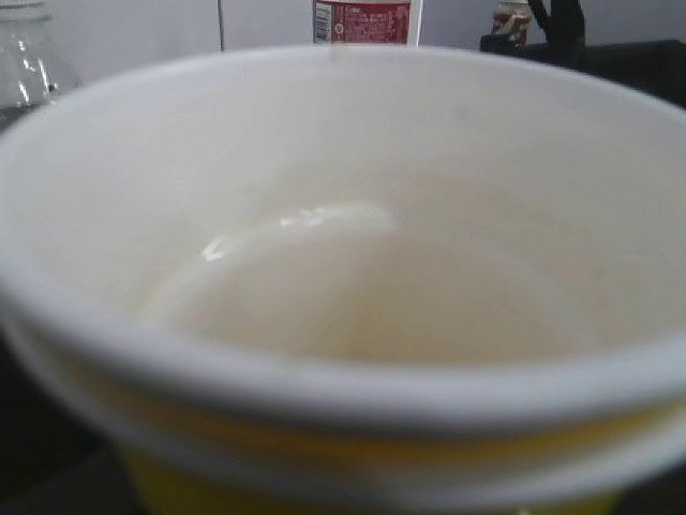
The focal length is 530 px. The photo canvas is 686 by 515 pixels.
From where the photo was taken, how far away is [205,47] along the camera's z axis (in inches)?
19.70

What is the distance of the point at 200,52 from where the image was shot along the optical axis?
1.637 ft
